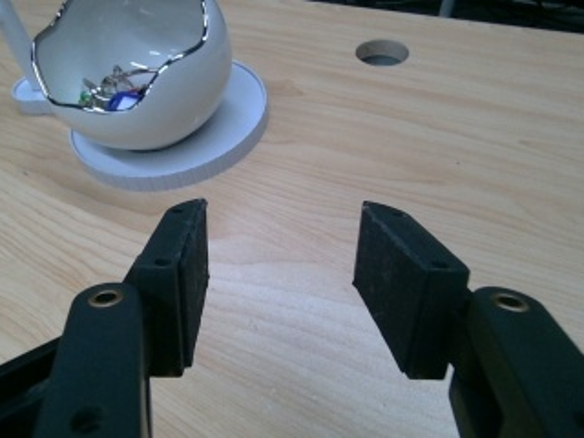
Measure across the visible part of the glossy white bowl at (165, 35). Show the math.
Real span ≈ 13.1 cm
Edge pixels: (37, 74), (229, 74)
Span in pixels = 229 - 37 = 192 px
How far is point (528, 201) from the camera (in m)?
0.255
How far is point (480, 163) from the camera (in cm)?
27.9
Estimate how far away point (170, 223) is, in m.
0.094
